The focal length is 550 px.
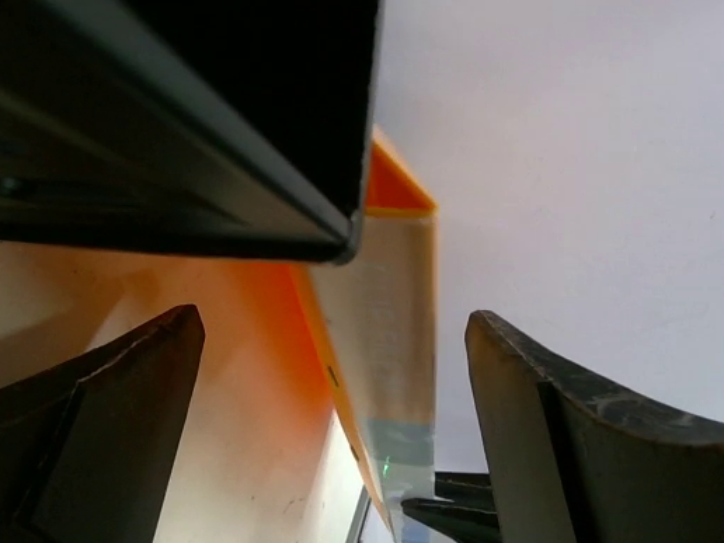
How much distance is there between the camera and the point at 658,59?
1.434 feet

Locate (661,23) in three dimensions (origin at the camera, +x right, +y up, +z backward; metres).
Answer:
(0.234, 0.194, -0.425)

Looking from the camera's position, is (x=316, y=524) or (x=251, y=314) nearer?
(x=251, y=314)

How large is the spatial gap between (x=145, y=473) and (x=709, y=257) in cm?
53.4

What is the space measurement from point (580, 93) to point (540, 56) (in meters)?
0.046

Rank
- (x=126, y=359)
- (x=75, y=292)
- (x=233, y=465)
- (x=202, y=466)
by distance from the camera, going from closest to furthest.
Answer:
(x=126, y=359)
(x=75, y=292)
(x=202, y=466)
(x=233, y=465)

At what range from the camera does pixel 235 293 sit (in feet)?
0.736

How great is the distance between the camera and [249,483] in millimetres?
251

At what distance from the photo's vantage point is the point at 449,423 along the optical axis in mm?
659

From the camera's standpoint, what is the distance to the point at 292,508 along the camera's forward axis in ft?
1.030

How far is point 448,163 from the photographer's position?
511 millimetres

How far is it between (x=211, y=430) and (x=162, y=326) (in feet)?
0.338

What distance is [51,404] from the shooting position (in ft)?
0.264

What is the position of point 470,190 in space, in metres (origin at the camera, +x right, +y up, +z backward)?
(0.102, 0.077, -0.519)

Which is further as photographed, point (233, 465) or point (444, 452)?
point (444, 452)

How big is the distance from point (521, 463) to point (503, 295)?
0.474 m

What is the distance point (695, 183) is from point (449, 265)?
8.95 inches

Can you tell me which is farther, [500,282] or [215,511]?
[500,282]

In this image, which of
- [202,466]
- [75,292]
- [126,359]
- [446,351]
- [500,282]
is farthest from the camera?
[446,351]

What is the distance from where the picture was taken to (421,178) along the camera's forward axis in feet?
1.714

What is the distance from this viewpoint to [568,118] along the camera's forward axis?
1.547 feet

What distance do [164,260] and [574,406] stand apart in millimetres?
135

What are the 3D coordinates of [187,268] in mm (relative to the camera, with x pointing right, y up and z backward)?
(-60, 1, -188)
